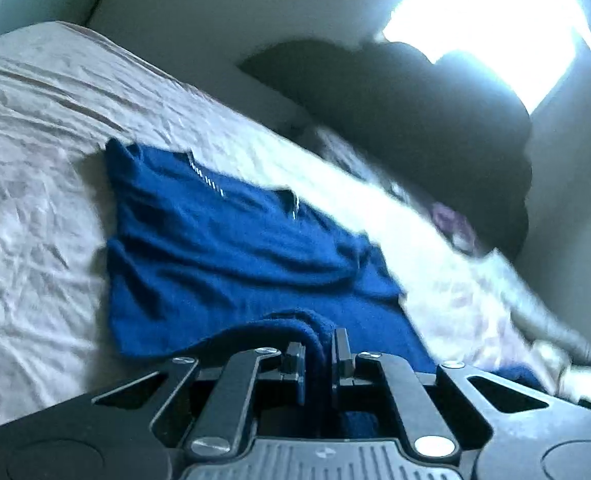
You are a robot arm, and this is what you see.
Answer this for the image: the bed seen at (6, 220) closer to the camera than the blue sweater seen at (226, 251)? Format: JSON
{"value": true}
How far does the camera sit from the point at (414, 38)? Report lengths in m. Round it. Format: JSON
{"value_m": 1.6}
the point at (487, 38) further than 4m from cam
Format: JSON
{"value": false}
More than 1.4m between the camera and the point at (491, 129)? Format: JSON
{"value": true}
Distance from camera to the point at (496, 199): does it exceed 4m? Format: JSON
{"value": false}
